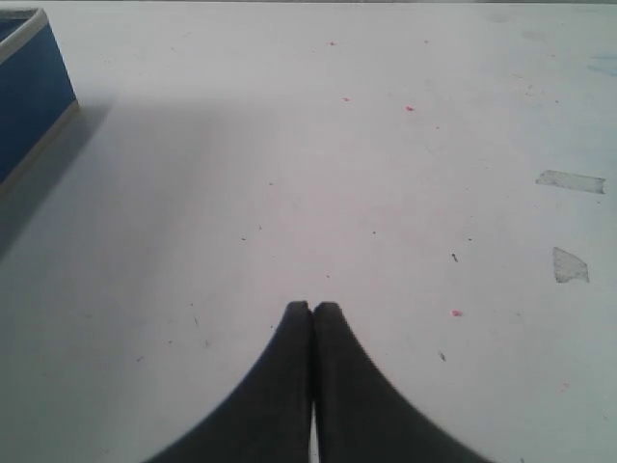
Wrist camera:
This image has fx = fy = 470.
<question>Which is further into the scene, pixel 258,172 or pixel 46,298?</question>
<answer>Between pixel 258,172 and pixel 46,298, the object deeper in the scene is pixel 258,172.</answer>
<question>I'd like the distance from the camera to pixel 40,355. [centimeters]</question>
<answer>The estimated depth of pixel 40,355 from the camera is 24.8 cm.</answer>
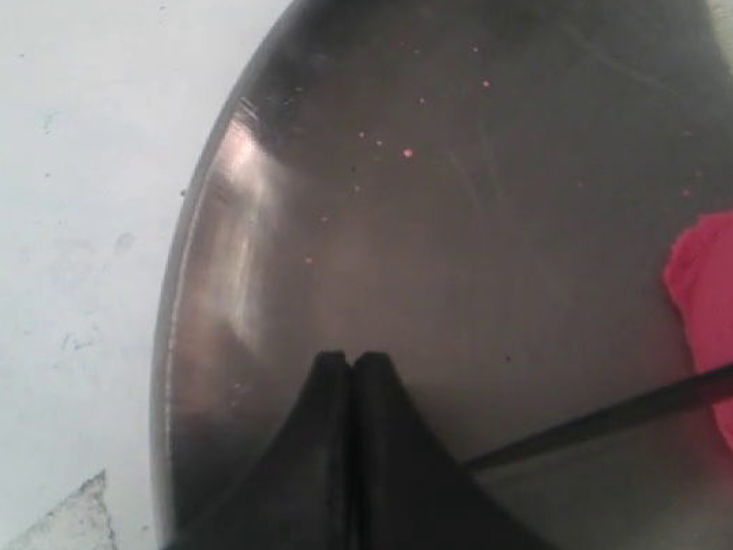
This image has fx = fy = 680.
<question>I'd like the distance from the camera to pixel 479,274. [centimeters]</question>
<answer>The estimated depth of pixel 479,274 from the camera is 13.6 cm.</answer>
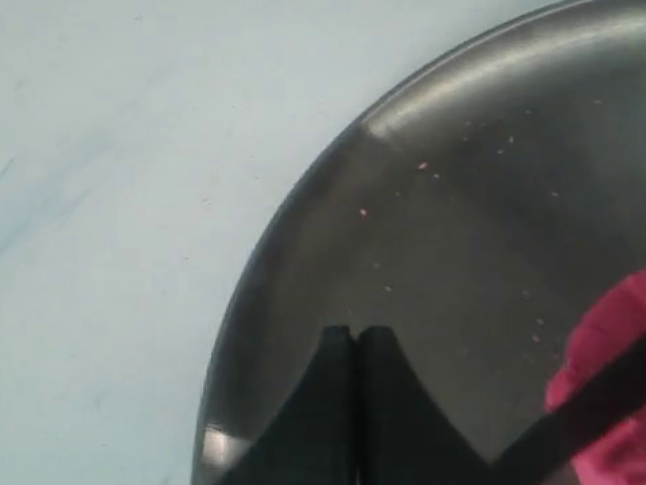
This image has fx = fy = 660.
<question>I'd like the distance from the camera to pixel 486,469. [centimeters]</question>
<answer>The estimated depth of pixel 486,469 from the camera is 7.5 cm.</answer>
